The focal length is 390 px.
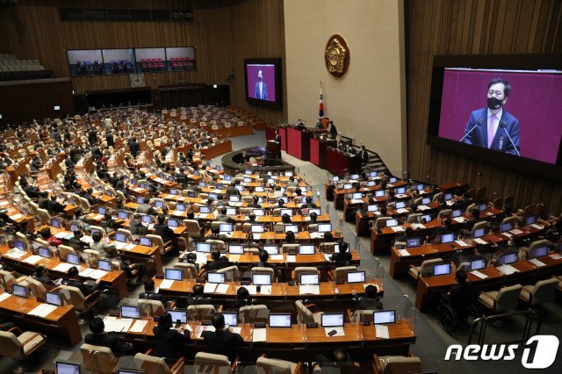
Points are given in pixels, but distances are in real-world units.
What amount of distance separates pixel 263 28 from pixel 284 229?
22.8 m

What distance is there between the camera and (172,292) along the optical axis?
7785 mm

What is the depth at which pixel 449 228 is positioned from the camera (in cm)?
1052

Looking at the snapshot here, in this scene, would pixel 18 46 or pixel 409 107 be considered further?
pixel 18 46

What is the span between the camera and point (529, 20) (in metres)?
11.5

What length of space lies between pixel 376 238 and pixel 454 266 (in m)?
2.46

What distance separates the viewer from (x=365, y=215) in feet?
38.9

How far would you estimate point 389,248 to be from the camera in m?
10.7

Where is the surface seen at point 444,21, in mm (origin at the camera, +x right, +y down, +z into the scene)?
(6134, -6200, 14633)

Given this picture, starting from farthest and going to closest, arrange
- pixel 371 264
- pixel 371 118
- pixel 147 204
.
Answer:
pixel 371 118 → pixel 147 204 → pixel 371 264

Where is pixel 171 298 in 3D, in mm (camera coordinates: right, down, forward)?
(-2052, 2085, 7332)

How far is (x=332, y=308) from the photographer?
687 centimetres

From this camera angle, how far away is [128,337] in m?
6.50

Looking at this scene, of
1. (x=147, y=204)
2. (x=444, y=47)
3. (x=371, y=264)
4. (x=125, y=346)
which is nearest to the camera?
(x=125, y=346)

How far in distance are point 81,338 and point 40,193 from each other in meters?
7.62

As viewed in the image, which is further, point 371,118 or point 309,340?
point 371,118

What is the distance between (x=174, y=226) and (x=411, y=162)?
36.5 ft

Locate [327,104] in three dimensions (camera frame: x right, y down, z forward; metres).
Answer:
(2.74, -4.84, 22.80)

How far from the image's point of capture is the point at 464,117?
14.0 meters

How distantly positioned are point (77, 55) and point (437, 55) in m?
28.5

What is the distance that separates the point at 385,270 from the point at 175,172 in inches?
414

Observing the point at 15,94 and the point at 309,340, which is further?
the point at 15,94

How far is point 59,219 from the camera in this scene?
1102 cm
